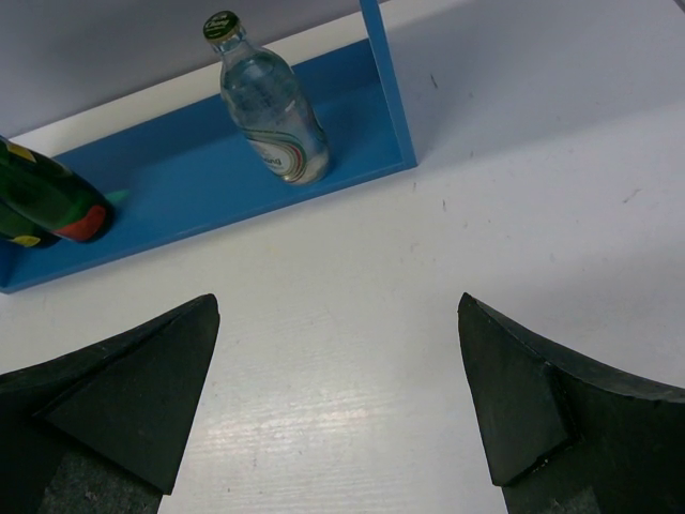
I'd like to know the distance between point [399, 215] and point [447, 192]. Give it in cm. ~4.9 cm
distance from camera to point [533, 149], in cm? Around 38.4 cm.
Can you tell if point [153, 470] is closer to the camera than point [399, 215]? yes
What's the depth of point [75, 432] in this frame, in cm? Point [75, 432] sits about 7.6 cm away.
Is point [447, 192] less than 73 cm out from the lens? yes
